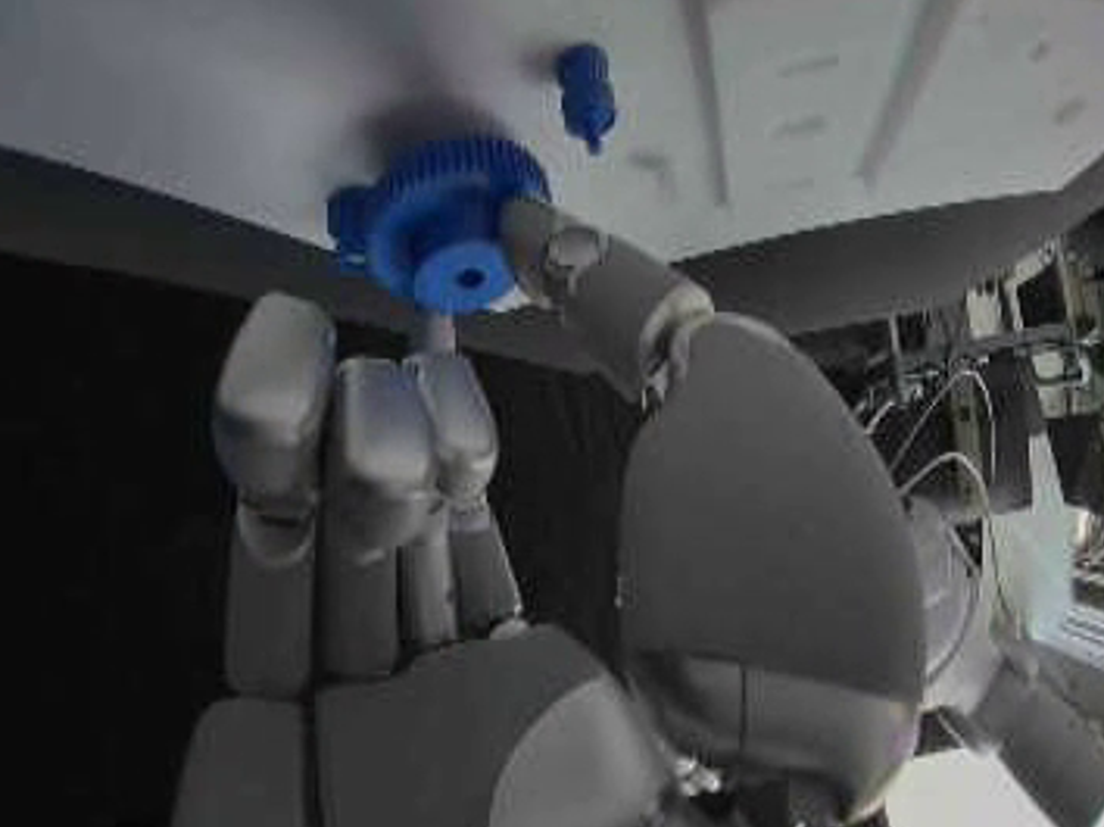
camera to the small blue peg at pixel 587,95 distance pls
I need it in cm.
9.1 centimeters
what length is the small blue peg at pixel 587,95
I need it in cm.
2.3 centimeters
